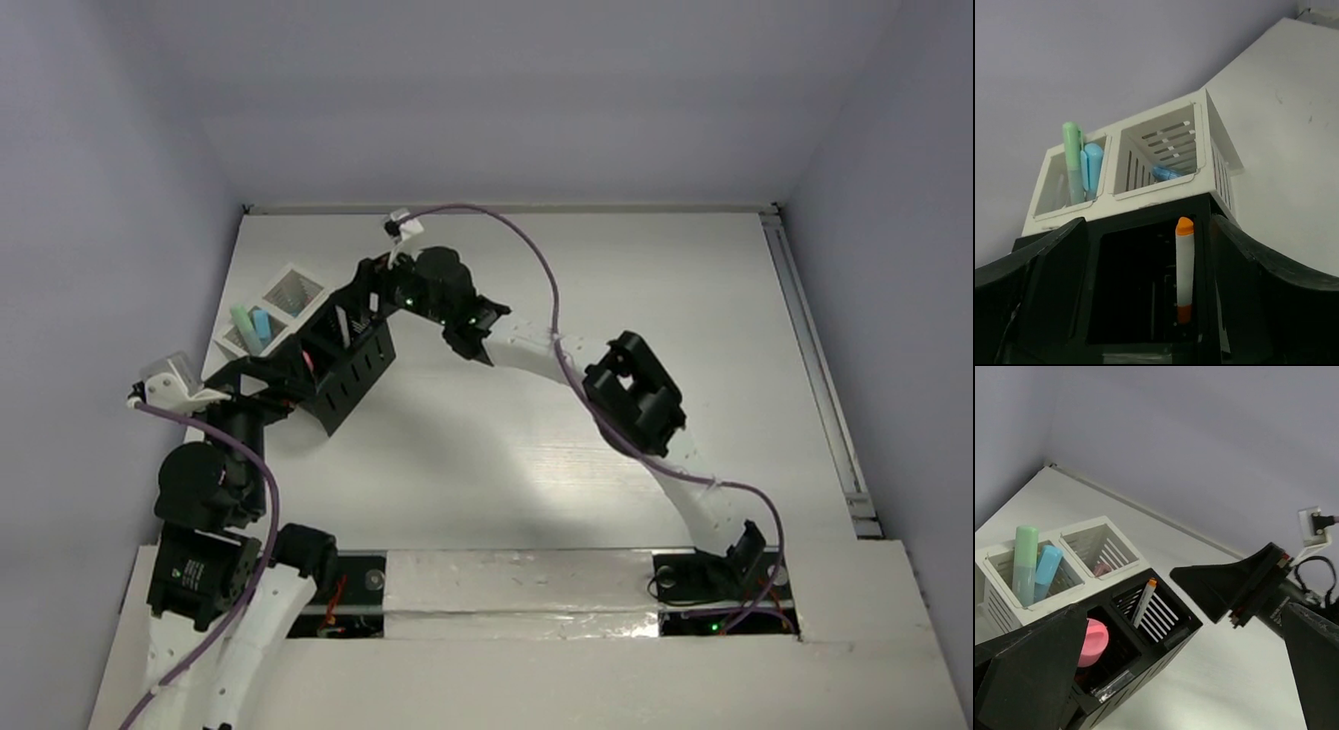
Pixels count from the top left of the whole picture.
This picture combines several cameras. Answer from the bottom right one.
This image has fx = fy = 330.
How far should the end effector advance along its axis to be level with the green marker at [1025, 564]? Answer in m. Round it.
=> 0.16 m
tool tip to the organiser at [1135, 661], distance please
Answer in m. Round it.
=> 0.22 m
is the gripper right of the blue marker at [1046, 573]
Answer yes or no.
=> yes
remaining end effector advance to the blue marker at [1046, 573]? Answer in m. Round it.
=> 0.16 m
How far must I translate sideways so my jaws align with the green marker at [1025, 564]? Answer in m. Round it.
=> left 0.18 m
